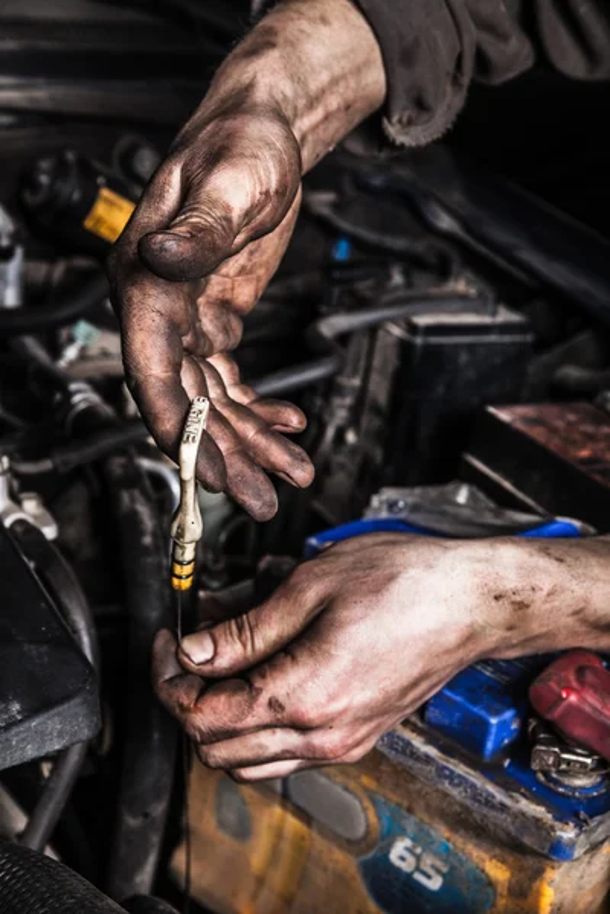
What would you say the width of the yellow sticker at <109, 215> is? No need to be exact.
~3 cm.

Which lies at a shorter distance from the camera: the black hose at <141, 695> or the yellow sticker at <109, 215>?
The black hose.

